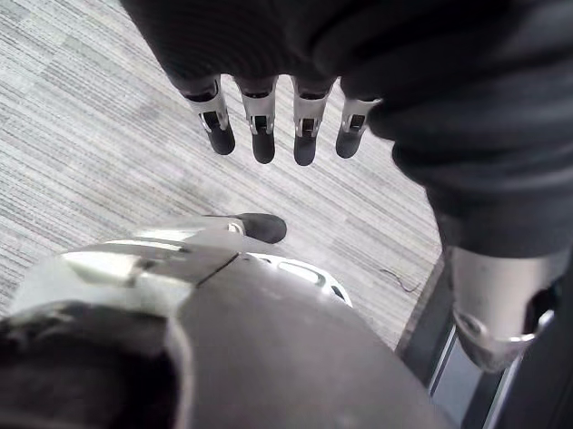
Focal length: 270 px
The point at (x=276, y=289) has a depth from the camera of 12.1 cm.
The point at (x=174, y=170) is more remote from the camera than the point at (x=318, y=43) by 48.2 cm.
The vector from the point at (x=174, y=170) to the point at (x=276, y=289) has a length of 49.0 cm.
The point at (x=124, y=178) sits 52.9 cm from the camera.
